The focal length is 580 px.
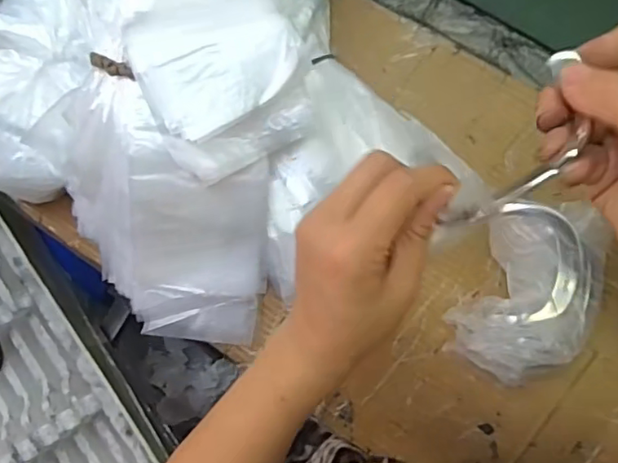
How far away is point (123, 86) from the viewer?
0.422 m

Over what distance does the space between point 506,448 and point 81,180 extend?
1.326 ft

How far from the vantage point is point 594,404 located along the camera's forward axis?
45.7 cm

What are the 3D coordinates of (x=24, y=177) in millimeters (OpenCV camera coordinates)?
(-235, -42, 472)

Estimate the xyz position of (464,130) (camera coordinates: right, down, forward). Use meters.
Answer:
(0.127, -0.079, 0.506)

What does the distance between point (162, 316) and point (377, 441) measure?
21.3 cm

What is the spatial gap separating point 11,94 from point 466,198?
0.366 metres

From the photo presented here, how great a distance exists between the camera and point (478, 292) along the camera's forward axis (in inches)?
18.88

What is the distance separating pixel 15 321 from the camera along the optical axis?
73.8cm

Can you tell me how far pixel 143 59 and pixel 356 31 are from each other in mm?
199

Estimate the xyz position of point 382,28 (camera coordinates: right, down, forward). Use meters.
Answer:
(0.060, -0.166, 0.524)

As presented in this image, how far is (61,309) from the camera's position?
71.4 centimetres

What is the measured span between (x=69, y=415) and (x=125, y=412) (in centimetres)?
8.1

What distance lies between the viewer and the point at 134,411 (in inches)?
27.08

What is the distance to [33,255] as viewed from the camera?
0.740 metres

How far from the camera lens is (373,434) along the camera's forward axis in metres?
0.471

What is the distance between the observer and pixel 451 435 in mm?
465

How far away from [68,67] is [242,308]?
0.783 feet
